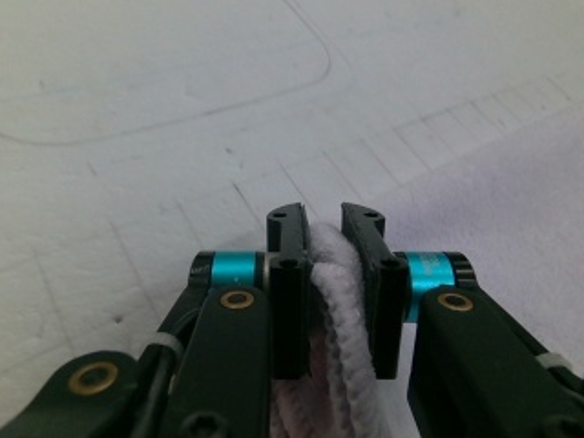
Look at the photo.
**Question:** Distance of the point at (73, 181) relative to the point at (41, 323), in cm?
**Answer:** My estimate is 4.2 centimeters.

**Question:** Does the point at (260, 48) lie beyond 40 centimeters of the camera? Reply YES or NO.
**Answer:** NO

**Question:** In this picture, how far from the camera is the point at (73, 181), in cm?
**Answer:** 11.4 centimeters or so.

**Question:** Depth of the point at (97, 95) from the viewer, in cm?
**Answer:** Depth: 13.4 centimeters.

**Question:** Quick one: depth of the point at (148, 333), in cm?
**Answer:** The camera is 9.8 centimeters from the point at (148, 333).

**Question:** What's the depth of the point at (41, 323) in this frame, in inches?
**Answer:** That's 3.6 inches.

